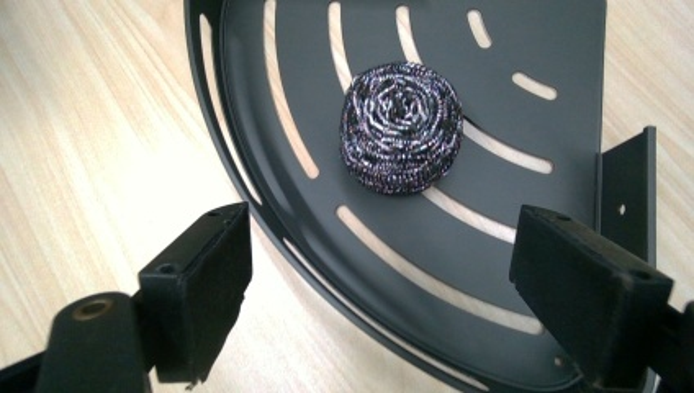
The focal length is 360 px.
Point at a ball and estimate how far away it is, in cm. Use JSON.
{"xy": [401, 125], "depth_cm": 15.4}
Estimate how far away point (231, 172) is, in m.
0.166
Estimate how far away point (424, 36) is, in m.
0.200
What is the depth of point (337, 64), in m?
0.204
